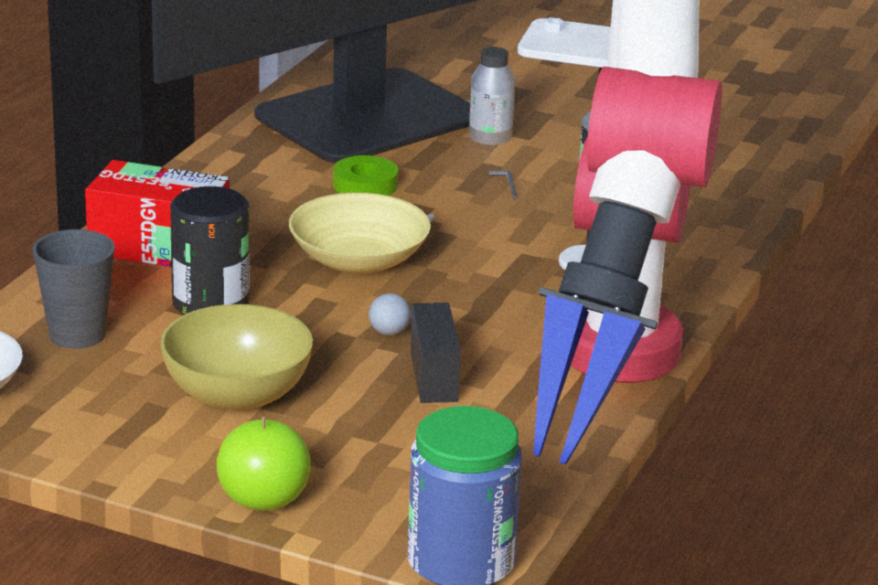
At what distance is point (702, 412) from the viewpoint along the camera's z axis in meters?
3.63

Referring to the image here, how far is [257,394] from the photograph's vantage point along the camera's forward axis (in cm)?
205.3

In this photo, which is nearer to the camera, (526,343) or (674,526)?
(526,343)

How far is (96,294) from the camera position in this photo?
2155mm

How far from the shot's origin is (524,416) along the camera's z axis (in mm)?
2102

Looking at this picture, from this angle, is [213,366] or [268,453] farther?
[213,366]

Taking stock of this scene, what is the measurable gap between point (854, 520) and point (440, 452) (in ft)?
5.55

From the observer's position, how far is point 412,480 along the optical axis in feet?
6.07

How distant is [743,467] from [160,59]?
1385 millimetres

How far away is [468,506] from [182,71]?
80.8 cm

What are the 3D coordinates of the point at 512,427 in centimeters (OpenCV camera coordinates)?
(5.8, 10.6, 184.8)

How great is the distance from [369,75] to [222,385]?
2.277 ft

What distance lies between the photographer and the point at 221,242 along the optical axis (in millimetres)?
2195

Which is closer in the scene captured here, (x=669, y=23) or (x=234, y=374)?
(x=669, y=23)

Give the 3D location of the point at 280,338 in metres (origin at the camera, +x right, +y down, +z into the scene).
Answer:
(-0.145, 0.042, 2.148)

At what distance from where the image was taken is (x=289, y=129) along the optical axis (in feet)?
8.54

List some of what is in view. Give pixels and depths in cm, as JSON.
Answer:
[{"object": "nut", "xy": [554, 25], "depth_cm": 226.4}, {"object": "jar", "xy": [464, 496], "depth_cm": 181.8}]

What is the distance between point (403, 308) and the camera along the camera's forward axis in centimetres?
220.3
